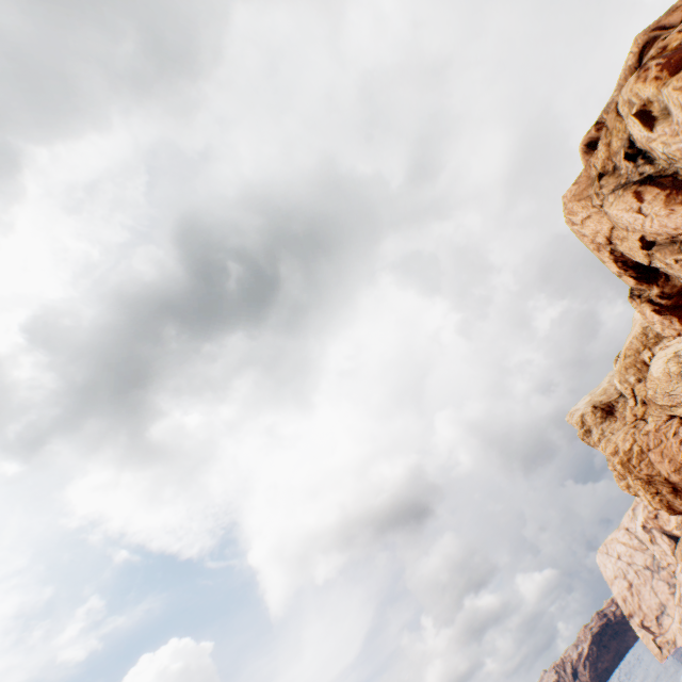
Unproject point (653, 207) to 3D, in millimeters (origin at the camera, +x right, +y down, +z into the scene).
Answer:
(12447, -5322, 13570)

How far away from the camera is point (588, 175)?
19.6 meters

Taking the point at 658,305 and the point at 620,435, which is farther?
the point at 620,435

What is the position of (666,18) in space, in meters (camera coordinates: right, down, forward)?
(17.44, -17.27, 18.27)

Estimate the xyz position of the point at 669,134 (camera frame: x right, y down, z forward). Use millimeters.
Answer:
(12759, -8003, 13234)

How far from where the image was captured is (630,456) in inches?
2144

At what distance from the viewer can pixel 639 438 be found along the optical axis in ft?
176

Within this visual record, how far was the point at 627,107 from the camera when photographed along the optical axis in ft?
49.7

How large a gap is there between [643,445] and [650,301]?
48.8 metres

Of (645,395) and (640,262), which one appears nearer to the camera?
(640,262)

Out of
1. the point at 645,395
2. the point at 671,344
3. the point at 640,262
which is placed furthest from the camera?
the point at 645,395

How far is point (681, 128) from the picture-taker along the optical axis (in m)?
12.8

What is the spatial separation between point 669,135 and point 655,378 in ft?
187

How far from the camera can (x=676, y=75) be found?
13312 millimetres

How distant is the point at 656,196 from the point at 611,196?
6.89 feet

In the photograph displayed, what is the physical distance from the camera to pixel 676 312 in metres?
18.3

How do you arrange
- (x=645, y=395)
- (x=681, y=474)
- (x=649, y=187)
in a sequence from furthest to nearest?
1. (x=645, y=395)
2. (x=681, y=474)
3. (x=649, y=187)

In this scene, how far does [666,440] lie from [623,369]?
1459 centimetres

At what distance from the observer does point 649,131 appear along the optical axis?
45.3 ft

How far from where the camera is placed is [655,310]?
742 inches

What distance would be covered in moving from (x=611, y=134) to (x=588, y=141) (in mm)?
4202

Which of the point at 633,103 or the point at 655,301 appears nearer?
the point at 633,103

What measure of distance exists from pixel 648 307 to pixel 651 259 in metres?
3.62
